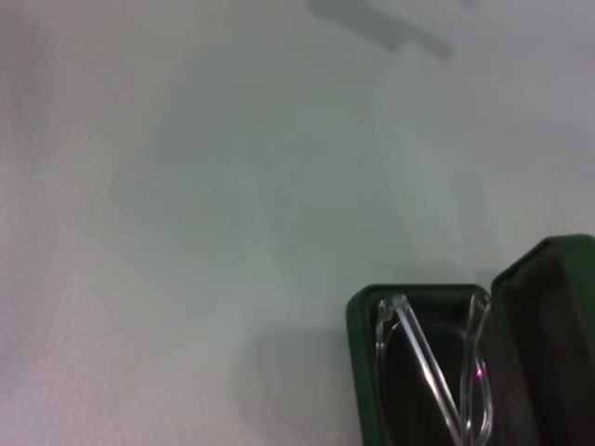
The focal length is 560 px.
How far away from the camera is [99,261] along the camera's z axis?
0.705ft

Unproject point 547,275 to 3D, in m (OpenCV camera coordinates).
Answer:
(0.084, 0.018, 0.197)

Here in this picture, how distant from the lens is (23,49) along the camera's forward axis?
24.1cm

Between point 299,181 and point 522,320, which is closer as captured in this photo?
point 522,320

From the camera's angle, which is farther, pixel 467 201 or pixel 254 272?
pixel 467 201

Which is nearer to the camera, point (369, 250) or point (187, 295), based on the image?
point (187, 295)

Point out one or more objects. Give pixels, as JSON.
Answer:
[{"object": "open green glasses case", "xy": [368, 353]}]

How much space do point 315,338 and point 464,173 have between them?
125mm

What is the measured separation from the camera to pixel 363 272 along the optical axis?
0.250m

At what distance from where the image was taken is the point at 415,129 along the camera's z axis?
294mm

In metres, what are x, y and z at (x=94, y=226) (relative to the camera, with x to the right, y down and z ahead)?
(-0.081, 0.001, 0.220)

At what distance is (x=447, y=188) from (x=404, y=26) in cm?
10.3

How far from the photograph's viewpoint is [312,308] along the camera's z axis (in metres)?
0.235

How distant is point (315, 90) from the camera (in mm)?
283

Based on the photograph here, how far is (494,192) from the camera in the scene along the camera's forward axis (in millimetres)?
295

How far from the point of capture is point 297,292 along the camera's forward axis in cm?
23.6

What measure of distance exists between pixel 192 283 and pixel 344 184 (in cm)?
8.7

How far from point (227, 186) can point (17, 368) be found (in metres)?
0.106
